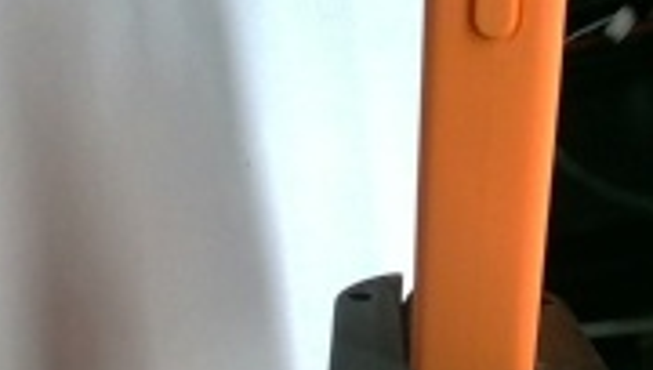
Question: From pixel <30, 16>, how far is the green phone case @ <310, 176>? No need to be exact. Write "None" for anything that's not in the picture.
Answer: None

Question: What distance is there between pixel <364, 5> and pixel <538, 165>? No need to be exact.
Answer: That's roughly 24cm.

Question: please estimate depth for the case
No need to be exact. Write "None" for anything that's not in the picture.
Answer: Somewhere near 8cm.

